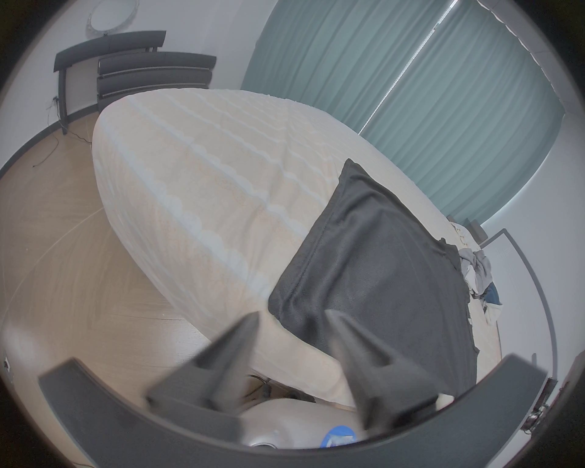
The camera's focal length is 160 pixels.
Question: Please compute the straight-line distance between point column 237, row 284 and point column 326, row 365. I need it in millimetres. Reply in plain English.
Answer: The Euclidean distance from point column 237, row 284 to point column 326, row 365 measures 118 millimetres.

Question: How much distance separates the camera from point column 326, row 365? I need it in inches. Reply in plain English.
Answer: Point column 326, row 365 is at a depth of 4.9 inches.

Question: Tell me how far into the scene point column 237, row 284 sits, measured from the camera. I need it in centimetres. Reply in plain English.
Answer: From the lens, point column 237, row 284 is about 12.3 centimetres away.

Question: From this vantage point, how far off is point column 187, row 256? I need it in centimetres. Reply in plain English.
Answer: The distance between the lens and point column 187, row 256 is 12.3 centimetres.

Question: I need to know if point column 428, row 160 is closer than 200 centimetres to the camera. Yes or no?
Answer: Yes.

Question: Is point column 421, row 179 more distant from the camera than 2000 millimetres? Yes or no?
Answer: No.

